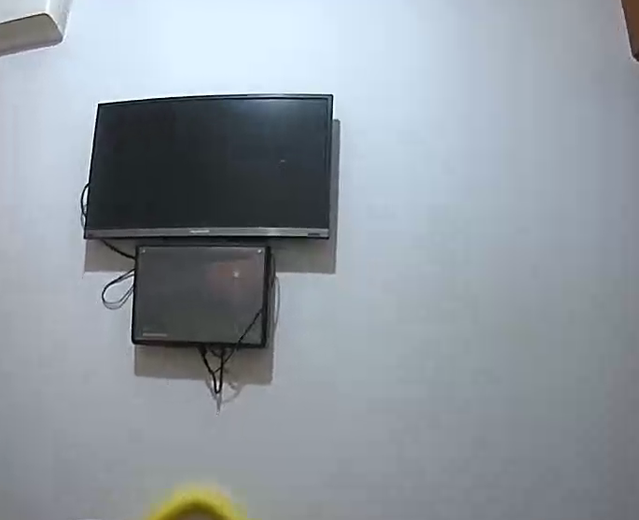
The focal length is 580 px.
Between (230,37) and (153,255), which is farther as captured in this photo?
(230,37)

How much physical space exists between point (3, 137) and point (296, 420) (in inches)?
53.32

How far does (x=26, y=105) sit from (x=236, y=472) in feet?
4.581

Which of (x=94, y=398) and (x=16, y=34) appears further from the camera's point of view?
(x=16, y=34)

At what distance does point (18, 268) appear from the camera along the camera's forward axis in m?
1.657

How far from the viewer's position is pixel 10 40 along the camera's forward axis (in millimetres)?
1767

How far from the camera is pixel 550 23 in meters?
1.768

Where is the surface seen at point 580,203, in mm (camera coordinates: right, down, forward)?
(801, -204, 1665)

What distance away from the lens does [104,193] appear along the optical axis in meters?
1.611

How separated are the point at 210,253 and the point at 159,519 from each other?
2.548 ft

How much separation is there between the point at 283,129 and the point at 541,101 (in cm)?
82.1

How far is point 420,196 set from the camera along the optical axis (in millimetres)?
1670

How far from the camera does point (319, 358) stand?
62.97 inches

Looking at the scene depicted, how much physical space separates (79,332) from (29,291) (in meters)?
0.225

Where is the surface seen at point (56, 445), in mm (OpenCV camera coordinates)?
(-809, 537, 1568)

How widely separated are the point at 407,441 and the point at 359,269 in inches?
19.85

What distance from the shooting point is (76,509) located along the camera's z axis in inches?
60.46

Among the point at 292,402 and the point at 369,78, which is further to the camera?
the point at 369,78

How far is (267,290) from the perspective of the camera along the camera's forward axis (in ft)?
5.156

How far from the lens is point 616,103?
172.2 cm

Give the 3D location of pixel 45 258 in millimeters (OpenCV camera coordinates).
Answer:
(-846, -37, 1660)
